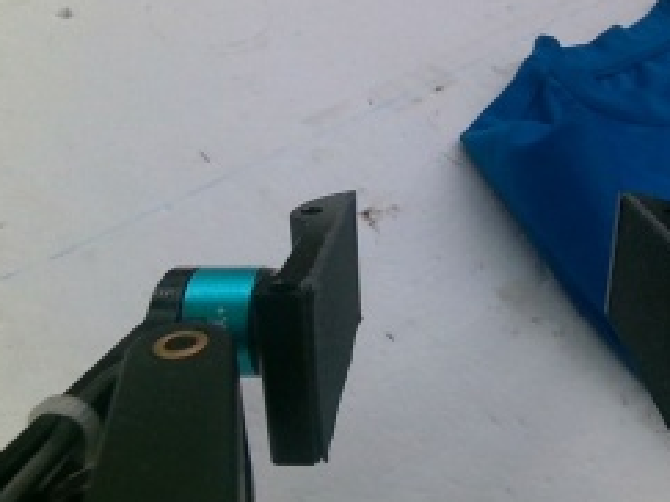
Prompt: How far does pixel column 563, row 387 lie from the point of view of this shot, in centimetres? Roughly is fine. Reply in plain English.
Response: The camera is 16 centimetres from pixel column 563, row 387.

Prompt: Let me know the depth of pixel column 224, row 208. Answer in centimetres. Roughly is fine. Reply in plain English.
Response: Looks like 19 centimetres.

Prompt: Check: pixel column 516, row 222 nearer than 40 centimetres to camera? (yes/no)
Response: yes

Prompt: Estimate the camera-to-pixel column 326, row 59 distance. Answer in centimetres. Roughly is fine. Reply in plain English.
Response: 25 centimetres.

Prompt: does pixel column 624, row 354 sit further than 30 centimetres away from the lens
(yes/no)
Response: no

